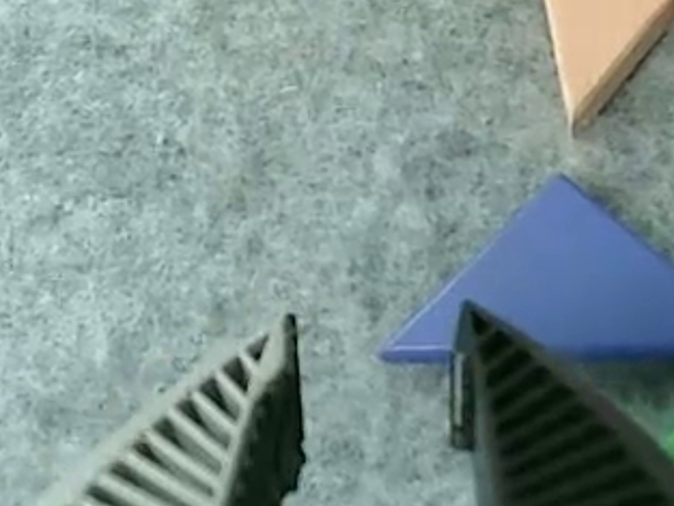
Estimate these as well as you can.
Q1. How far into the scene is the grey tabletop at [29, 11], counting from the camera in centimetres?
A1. 23 cm

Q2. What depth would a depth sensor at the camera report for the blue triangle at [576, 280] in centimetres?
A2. 16 cm

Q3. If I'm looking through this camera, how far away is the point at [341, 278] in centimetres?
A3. 19 cm

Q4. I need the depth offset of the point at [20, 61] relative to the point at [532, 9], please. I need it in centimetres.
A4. 3 cm

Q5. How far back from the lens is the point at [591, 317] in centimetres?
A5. 16 cm

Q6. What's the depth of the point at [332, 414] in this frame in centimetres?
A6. 18 cm

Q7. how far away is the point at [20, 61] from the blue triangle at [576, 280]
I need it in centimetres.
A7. 14 cm

